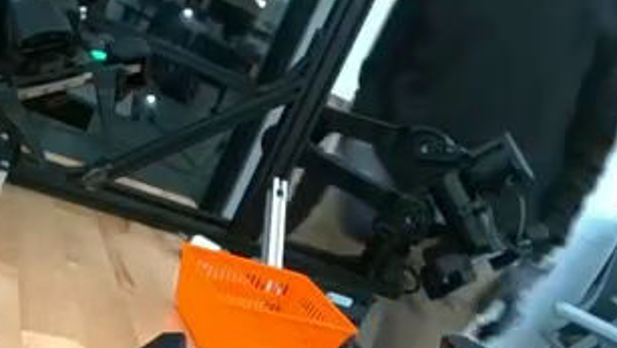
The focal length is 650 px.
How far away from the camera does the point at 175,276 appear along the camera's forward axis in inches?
26.78

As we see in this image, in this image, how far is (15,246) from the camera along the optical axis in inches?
22.35

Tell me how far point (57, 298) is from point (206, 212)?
0.36 metres

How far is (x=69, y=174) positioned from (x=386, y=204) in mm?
449

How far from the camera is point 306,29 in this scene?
82.1 centimetres

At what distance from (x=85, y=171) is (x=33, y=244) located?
0.17 meters

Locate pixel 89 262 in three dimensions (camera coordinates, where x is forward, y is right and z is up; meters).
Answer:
(0.610, -0.213, -0.086)

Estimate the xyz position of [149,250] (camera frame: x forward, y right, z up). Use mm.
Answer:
(716, -180, -86)

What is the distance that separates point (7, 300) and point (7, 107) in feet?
0.61

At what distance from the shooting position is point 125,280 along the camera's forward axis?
0.61 m

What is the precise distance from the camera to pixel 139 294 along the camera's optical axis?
600mm

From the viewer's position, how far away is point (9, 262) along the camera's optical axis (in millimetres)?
534

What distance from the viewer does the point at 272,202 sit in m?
0.82

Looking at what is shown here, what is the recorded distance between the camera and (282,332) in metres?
0.57

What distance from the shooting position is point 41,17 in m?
0.54

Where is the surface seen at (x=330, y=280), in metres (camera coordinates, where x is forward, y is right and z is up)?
(0.925, 0.030, -0.153)
